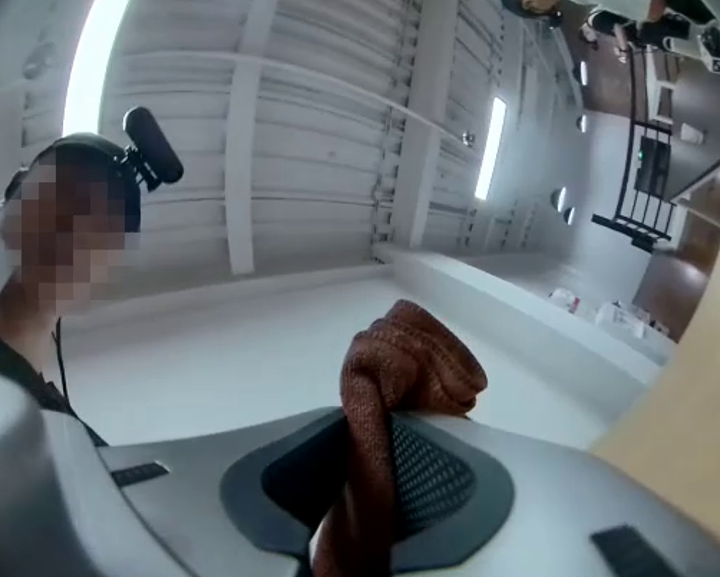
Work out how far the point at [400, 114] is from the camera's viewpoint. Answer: 182.5 centimeters.
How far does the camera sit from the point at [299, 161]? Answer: 157.2 centimeters.
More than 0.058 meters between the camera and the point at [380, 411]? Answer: Yes.
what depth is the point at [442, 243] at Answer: 304.7 centimeters.
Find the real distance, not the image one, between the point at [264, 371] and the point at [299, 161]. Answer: 154.1 centimeters.
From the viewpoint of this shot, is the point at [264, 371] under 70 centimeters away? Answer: No.
